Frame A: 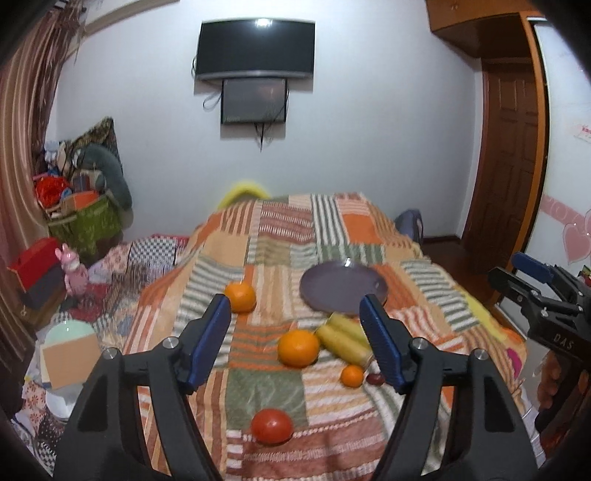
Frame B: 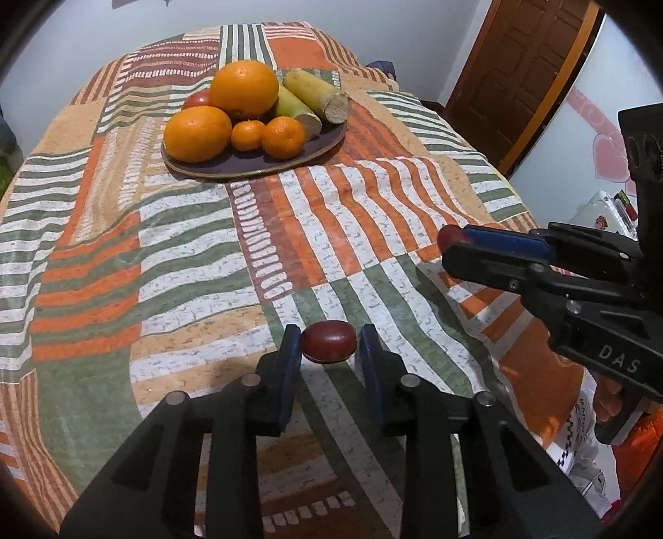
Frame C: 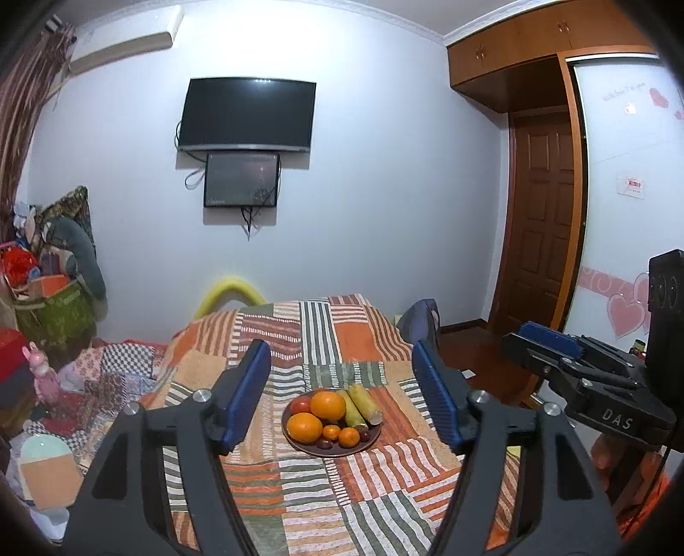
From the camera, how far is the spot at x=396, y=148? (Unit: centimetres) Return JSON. {"estimate_cm": 153.9}
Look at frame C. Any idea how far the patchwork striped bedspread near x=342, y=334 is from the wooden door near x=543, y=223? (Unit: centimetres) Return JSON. {"estimate_cm": 185.2}
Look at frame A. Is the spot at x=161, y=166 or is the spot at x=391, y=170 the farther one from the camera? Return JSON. {"estimate": "spot at x=391, y=170"}
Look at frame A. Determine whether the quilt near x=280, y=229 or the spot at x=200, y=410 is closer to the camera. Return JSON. {"estimate": "spot at x=200, y=410"}
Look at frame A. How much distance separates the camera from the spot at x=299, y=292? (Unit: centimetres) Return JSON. {"estimate_cm": 47.9}
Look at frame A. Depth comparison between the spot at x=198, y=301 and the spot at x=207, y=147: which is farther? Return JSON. {"estimate": "spot at x=207, y=147"}
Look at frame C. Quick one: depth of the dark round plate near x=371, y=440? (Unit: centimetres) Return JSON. {"estimate_cm": 40.0}
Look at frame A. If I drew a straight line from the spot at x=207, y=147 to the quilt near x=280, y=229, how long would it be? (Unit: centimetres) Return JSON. {"estimate_cm": 97.8}
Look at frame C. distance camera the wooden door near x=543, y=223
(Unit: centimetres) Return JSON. {"estimate_cm": 157.6}
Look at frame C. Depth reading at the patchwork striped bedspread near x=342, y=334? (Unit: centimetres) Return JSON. {"estimate_cm": 78.0}
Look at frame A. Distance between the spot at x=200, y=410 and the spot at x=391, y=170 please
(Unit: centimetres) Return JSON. {"estimate_cm": 178.7}
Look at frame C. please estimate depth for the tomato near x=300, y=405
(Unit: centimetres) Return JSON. {"estimate_cm": 46.1}
